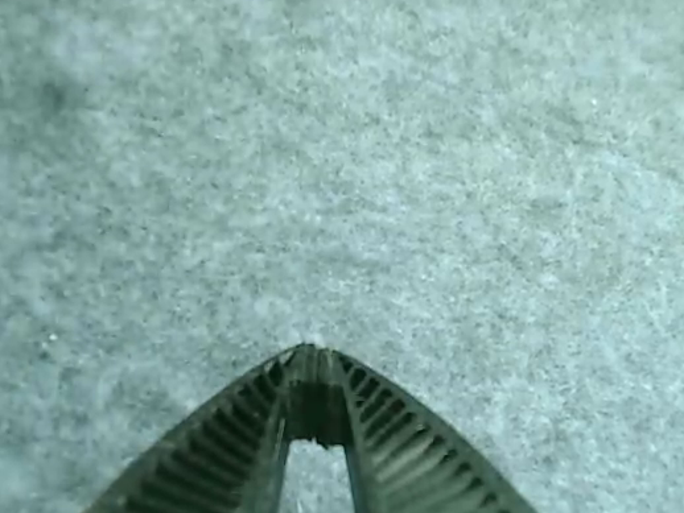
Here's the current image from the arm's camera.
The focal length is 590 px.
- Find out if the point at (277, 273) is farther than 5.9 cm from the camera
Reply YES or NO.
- YES
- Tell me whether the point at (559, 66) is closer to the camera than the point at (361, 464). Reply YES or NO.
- NO
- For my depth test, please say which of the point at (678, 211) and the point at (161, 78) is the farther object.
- The point at (678, 211)
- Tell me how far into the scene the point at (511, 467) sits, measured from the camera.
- 15.0 cm
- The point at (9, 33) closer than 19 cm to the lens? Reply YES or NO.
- YES
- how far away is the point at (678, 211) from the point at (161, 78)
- 15.4 cm
